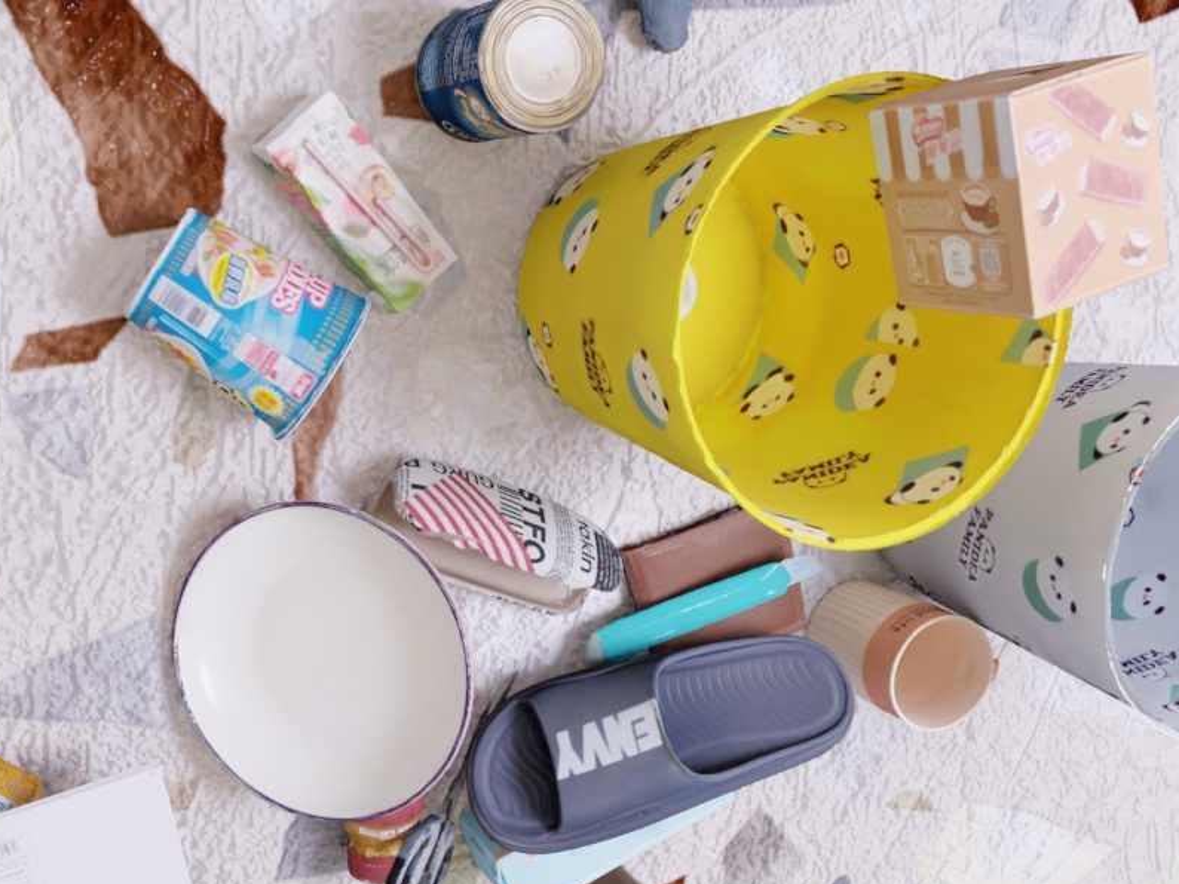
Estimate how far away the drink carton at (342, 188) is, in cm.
78.4
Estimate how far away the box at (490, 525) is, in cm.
86.2
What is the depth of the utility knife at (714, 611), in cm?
90.9
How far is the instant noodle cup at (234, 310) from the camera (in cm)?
75.5
